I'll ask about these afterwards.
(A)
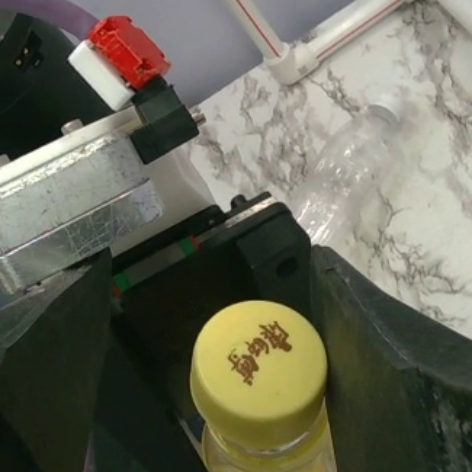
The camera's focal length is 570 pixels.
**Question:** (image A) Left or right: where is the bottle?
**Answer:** right

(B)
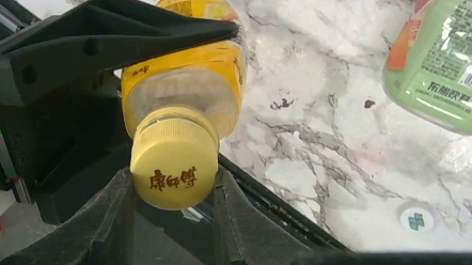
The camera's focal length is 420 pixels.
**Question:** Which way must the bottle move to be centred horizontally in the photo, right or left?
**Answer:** left

